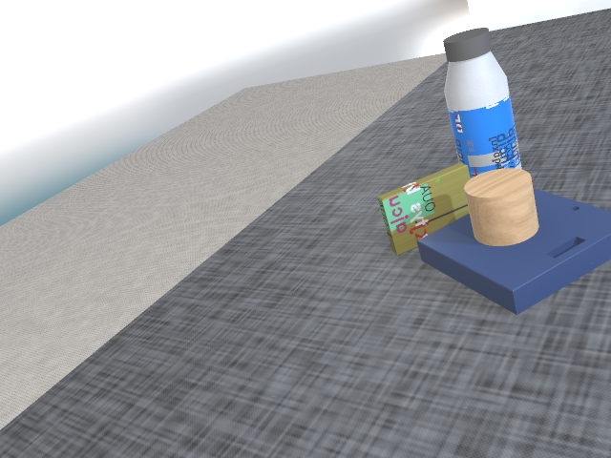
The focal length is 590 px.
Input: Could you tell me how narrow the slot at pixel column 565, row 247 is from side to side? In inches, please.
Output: Around 0.3 inches
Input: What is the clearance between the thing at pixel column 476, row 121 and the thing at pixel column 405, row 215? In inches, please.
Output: Around 1.2 inches
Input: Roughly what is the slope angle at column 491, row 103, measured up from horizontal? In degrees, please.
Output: Around 89 deg
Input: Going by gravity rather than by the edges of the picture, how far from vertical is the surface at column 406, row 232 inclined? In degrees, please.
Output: Around 0 deg
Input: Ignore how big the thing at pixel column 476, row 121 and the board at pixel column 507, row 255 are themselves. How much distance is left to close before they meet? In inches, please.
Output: Around 1.0 inches
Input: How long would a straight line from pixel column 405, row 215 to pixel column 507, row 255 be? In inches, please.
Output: Around 3.0 inches
